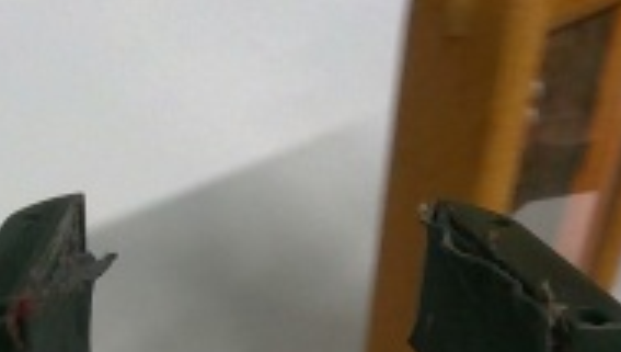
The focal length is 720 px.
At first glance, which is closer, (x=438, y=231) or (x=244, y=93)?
(x=438, y=231)

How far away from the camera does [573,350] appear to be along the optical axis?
75 millimetres

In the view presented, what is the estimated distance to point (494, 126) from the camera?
12.8 cm

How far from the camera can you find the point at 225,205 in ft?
0.950

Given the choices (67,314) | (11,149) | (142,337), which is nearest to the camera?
(67,314)

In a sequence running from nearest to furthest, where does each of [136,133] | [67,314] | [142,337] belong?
[67,314]
[142,337]
[136,133]

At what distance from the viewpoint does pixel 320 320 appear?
268mm

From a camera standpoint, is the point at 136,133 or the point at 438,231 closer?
the point at 438,231

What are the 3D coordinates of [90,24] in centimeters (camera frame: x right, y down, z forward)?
(-10.6, -7.3, 33.7)

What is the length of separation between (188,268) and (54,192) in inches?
2.27

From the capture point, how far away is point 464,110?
5.08 inches

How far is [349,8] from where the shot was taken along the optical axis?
0.462 meters

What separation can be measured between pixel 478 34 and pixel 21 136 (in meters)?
0.195

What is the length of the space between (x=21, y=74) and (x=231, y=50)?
11.5cm

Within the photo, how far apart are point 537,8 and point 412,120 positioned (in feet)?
0.094

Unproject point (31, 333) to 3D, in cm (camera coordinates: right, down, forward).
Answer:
(-2.9, 1.6, 6.9)

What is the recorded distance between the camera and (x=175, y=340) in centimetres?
23.3

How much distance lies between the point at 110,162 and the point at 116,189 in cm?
1.4

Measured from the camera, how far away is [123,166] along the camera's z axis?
0.279 m

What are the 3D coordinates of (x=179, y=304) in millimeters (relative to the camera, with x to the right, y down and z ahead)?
(-46, 45, 244)

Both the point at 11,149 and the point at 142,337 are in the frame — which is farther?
the point at 11,149

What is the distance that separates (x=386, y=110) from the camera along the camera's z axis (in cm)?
39.4
